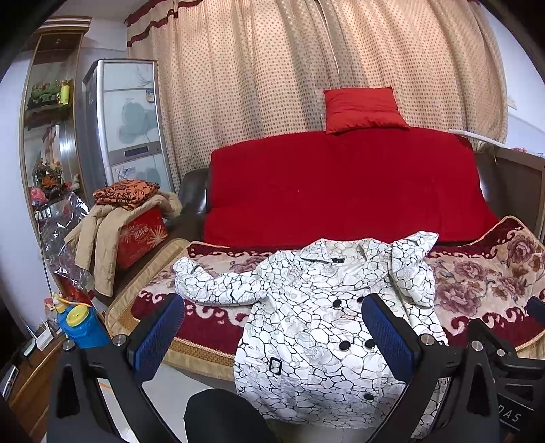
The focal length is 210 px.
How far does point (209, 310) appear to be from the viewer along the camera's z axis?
0.514m

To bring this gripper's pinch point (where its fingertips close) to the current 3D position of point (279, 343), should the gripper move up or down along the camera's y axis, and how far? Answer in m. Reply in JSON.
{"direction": "down", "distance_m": 0.188}

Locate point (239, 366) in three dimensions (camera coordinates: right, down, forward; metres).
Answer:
(-0.069, 0.288, 0.386)

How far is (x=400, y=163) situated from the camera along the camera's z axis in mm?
726

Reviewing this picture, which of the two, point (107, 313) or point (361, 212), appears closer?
point (107, 313)

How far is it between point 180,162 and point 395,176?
132.0cm

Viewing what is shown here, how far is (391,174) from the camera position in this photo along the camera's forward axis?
2.428 feet

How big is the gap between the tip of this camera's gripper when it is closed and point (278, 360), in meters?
0.322

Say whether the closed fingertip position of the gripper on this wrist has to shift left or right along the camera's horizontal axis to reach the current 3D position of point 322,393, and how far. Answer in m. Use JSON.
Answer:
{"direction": "right", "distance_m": 0.102}

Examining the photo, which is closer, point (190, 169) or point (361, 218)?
point (361, 218)

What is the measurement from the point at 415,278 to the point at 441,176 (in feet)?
2.011

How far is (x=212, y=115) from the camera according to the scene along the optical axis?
1.122m

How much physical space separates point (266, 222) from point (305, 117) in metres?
0.654

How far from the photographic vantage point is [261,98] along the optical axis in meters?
1.020

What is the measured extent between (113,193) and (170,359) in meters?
0.660

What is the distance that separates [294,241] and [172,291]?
1.606 ft

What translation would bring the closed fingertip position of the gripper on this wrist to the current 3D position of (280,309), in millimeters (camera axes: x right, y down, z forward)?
(20, 137, 326)

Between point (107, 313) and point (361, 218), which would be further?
point (361, 218)

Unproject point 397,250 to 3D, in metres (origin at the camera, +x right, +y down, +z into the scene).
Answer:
(0.313, 0.043, 0.453)

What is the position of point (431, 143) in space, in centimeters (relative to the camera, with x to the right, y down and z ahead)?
(71.9, -40.5, 67.2)

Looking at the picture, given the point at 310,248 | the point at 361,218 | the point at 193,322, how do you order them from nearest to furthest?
the point at 193,322
the point at 310,248
the point at 361,218

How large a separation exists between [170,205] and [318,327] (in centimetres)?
92.7

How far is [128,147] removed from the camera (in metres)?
0.989

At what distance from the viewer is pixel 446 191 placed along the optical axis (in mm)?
635

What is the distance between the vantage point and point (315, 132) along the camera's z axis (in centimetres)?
89.1

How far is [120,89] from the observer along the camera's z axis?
81.3 centimetres

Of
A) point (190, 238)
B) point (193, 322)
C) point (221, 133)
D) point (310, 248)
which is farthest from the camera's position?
point (221, 133)
